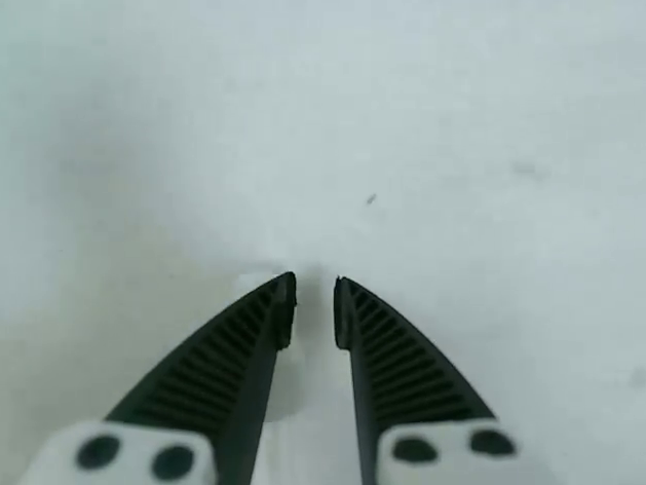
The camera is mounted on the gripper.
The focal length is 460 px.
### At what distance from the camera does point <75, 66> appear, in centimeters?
about 13.2 cm

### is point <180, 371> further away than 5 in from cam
nope

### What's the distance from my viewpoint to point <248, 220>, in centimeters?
about 14.1 cm

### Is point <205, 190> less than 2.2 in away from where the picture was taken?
nope

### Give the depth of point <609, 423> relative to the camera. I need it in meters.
about 0.149 m

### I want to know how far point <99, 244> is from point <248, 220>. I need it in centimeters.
about 5.0 cm

